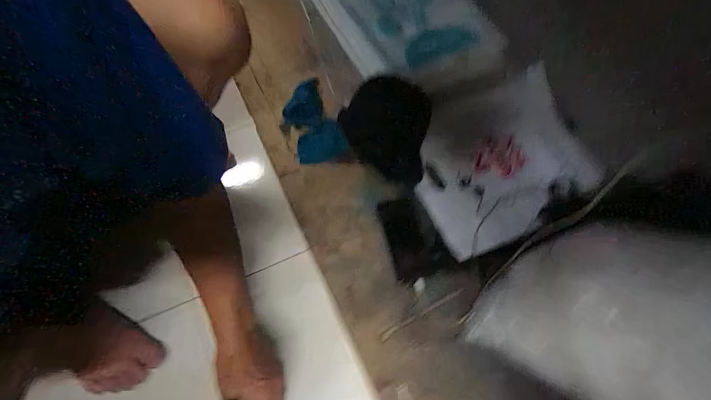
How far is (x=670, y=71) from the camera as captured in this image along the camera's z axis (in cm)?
56.0

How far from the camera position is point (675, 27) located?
0.52m

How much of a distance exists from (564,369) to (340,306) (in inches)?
14.32

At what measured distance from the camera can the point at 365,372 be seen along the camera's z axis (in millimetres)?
551

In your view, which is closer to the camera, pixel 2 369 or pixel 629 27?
pixel 2 369

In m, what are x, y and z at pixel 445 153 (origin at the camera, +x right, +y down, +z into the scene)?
(0.195, -0.101, 0.717)

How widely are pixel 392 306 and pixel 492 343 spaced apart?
6.99 inches

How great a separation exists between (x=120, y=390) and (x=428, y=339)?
1.618ft

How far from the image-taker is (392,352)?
22.41 inches

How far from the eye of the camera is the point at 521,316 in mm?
554

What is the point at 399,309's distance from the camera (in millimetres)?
595

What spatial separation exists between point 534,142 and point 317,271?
0.55 meters

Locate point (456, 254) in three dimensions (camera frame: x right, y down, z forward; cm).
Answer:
(19.3, 10.3, 62.8)

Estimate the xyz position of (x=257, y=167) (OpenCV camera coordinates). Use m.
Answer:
(-0.200, -0.066, 0.673)

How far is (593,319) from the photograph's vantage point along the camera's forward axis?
19.63 inches

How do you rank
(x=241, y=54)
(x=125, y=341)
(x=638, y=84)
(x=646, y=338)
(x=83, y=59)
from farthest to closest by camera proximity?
(x=638, y=84) > (x=125, y=341) > (x=646, y=338) > (x=241, y=54) > (x=83, y=59)

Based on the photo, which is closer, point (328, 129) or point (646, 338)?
point (646, 338)

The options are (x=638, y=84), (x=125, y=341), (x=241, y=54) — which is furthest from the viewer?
(x=638, y=84)

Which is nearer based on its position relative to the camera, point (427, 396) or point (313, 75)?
point (427, 396)

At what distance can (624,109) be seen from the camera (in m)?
0.63

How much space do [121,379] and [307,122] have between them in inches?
21.64

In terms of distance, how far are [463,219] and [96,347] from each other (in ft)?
2.15

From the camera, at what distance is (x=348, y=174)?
2.224 ft
